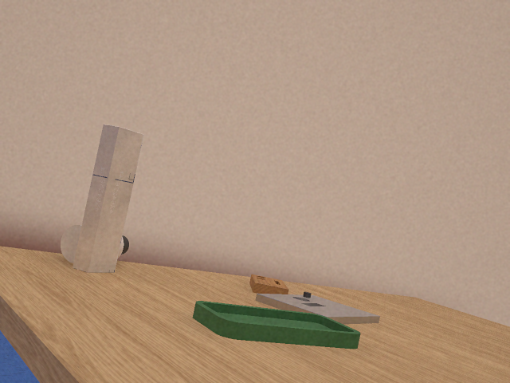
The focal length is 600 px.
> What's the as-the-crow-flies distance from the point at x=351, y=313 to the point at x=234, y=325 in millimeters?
302
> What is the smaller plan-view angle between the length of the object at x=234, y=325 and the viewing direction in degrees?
61
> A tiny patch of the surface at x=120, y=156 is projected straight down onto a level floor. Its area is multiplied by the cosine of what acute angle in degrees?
90
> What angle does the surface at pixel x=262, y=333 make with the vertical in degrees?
0
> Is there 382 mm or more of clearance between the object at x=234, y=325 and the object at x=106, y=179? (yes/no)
No
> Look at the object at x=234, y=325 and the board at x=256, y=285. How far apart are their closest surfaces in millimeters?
191
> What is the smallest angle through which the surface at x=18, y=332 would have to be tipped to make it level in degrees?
90
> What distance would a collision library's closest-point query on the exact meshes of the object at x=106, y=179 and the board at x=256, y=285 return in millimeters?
215
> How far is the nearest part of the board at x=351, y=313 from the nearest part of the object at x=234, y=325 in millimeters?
39
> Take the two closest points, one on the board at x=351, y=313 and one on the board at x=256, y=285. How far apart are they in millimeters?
12
